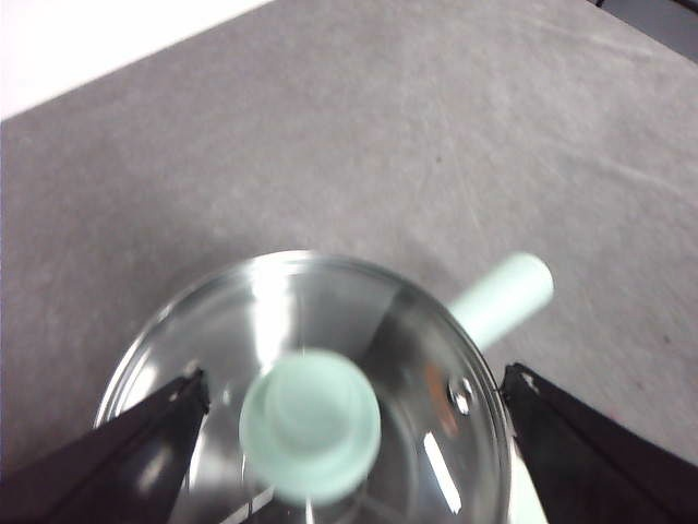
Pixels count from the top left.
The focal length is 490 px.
Operator: What is the distance between the point at 204,326 and the point at 438,285, measured point to point, in inches? A rough figure will do.
Robot: 9
Operator: Tell me how far into the scene the point at 581,98 sits, measured from the camera. (Unit: inches) A rough figure will do.
Robot: 22
Operator: distance camera the point at 438,285
(Unit: inches) A rough figure will do.
Robot: 16
Operator: Roughly how far is the point at 129,96 from the point at 115,378 in the actual scene, in inches? A rough figure will do.
Robot: 14
Operator: How far does the point at 182,336 lie from the point of view of this shot, in inches? A rough figure will do.
Robot: 8
